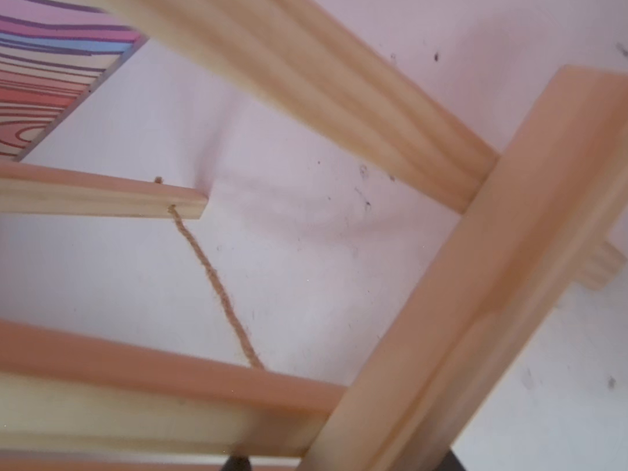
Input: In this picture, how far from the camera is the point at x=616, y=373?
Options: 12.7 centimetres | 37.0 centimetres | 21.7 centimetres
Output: 12.7 centimetres
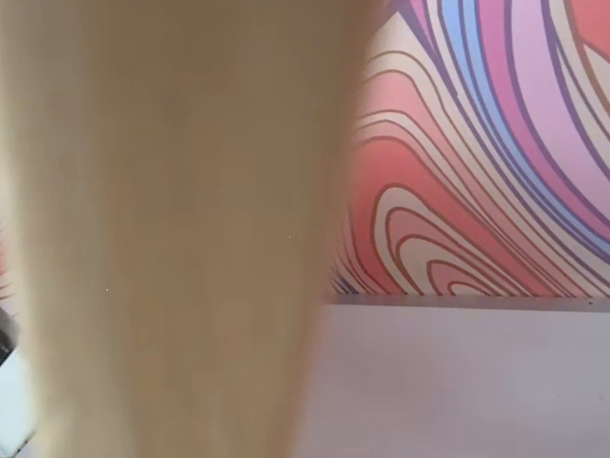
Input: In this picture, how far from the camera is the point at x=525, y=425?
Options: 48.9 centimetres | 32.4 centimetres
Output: 48.9 centimetres
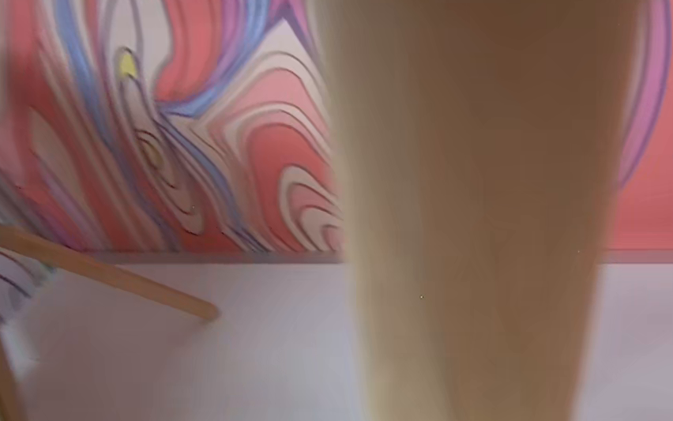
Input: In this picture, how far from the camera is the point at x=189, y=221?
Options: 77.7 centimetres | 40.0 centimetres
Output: 77.7 centimetres
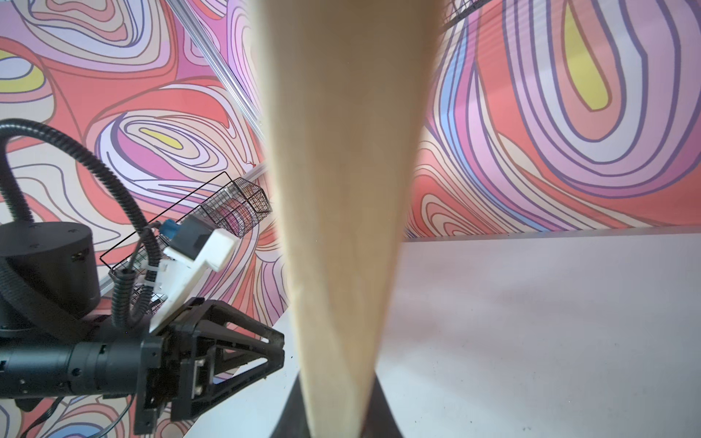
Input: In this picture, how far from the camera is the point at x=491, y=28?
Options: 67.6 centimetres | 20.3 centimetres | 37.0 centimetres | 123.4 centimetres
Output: 37.0 centimetres
